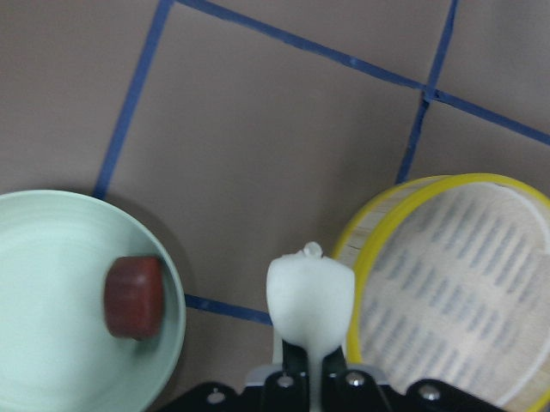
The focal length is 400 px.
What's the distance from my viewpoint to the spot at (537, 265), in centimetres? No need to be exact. 32 cm
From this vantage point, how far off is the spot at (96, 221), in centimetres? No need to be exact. 30 cm
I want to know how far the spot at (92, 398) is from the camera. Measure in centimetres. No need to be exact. 31 cm
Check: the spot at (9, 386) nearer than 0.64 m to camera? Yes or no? yes
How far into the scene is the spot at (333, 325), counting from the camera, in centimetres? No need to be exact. 14 cm
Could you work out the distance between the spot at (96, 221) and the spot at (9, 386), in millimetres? 133 mm
